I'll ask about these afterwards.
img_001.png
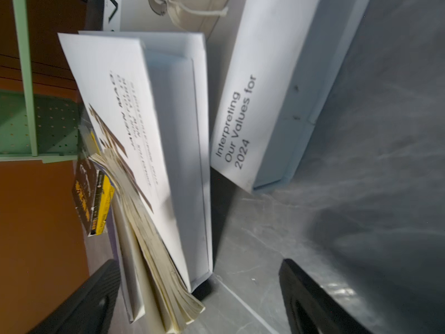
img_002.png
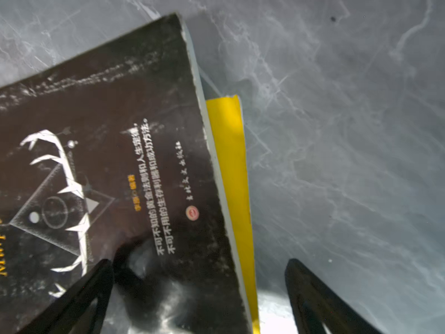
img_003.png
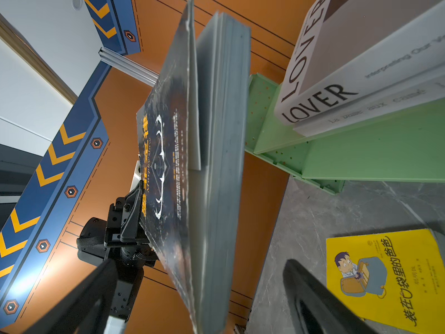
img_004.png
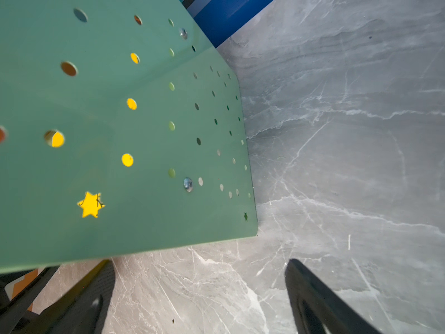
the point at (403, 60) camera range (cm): 18.3
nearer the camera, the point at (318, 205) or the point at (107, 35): point at (107, 35)
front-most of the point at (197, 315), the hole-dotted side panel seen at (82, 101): hole-dotted side panel seen at (82, 101)
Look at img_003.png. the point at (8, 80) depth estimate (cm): 130.3
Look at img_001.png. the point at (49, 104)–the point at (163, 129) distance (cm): 71.9
